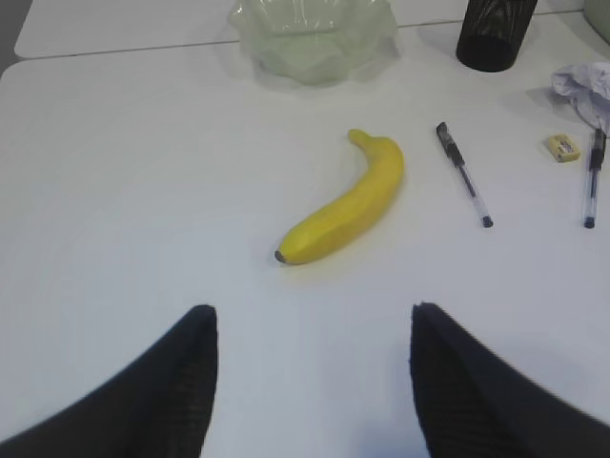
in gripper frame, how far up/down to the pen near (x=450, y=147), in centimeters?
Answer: 4.8 down
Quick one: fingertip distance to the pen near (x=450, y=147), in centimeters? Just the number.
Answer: 44.8
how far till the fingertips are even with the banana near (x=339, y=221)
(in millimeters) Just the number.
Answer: 290
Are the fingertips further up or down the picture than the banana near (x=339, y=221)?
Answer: down
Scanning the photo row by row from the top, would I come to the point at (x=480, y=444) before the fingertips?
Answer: no
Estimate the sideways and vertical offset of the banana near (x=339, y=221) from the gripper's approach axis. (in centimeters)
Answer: 2.6 to the right and 8.6 down
